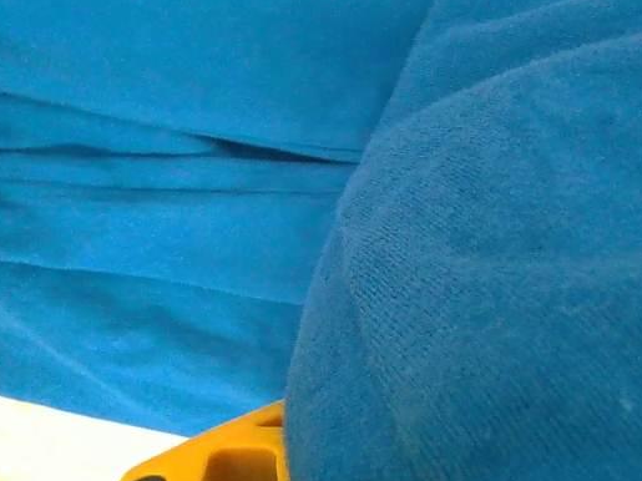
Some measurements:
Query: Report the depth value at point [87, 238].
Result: I'd estimate 203 mm.
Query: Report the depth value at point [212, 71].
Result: I'd estimate 176 mm.
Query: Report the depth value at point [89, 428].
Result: I'd estimate 254 mm.
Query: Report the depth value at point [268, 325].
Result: I'd estimate 202 mm.
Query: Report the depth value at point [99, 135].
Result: I'd estimate 196 mm.
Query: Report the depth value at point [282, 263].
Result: I'd estimate 190 mm.
